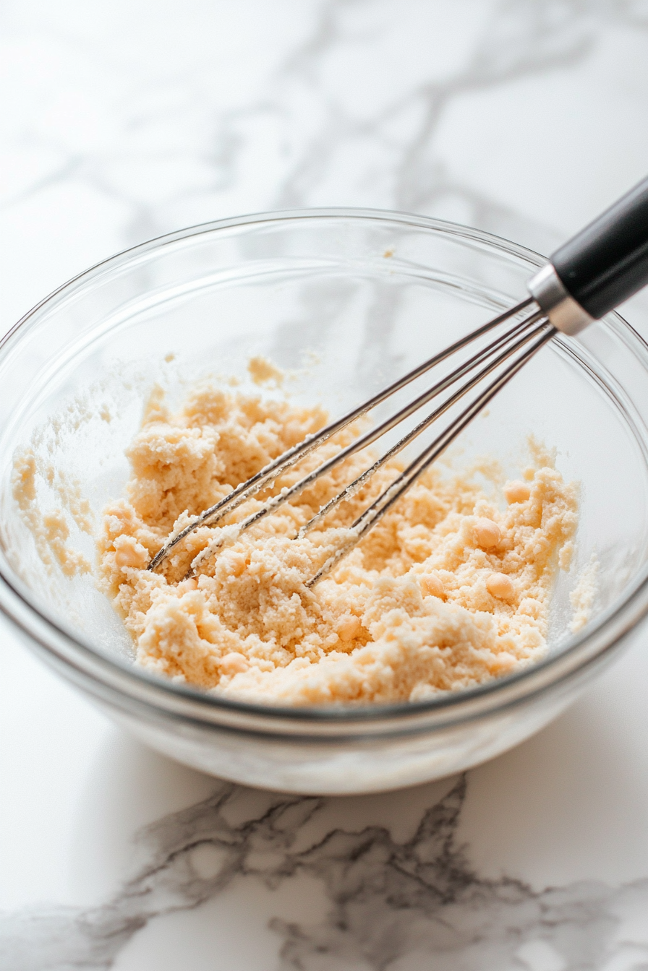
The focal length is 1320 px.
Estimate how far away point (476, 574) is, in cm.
40.9
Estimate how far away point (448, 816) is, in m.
0.369
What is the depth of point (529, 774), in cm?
37.7
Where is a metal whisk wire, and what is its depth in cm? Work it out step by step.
Pixel: (320, 437)
Edges: (149, 565), (531, 297)
Size in the image = √((531 - 149)² + (565 - 297)²) = 467 px
Physical size ≈ 14.0 cm
Distance from the camera = focal length · physical size / size in the image = 1320 · 14.0 / 467 = 39.6 cm
